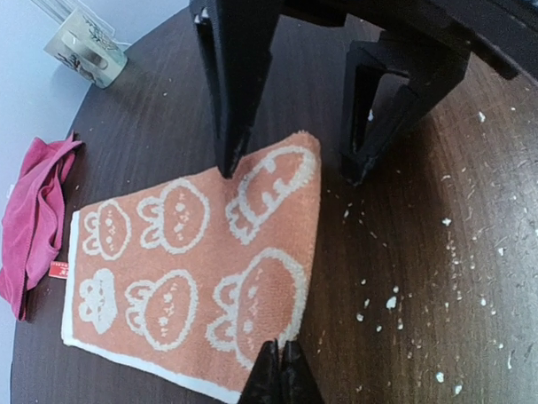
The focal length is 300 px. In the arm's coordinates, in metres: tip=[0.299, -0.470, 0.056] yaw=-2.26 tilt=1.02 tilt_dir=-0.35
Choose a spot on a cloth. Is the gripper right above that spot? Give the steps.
Cloth: pixel (219, 217)
Going straight down, the gripper lands at: (322, 353)
Gap right in the picture ~ -0.055 m
Gap up in the picture ~ 0.074 m
Picture right, in the arm's axes = (cos(yaw), sin(yaw)) = (cos(-2.26), sin(-2.26)) = (-0.636, -0.772)
Picture up, in the arm's axes = (-sin(yaw), cos(yaw)) = (0.772, -0.636)
Move = gap right * picture right + gap up * picture up = -0.055 * (-0.636, -0.772) + 0.074 * (0.772, -0.636) = (0.092, -0.005) m
Goal = tip + move = (0.299, -0.470) + (0.092, -0.005) = (0.391, -0.475) m
Length of the move = sqrt(0.092**2 + (-0.005)**2) = 0.092 m
Lined up (within 0.02 m)? 0.092 >= 0.02, so no
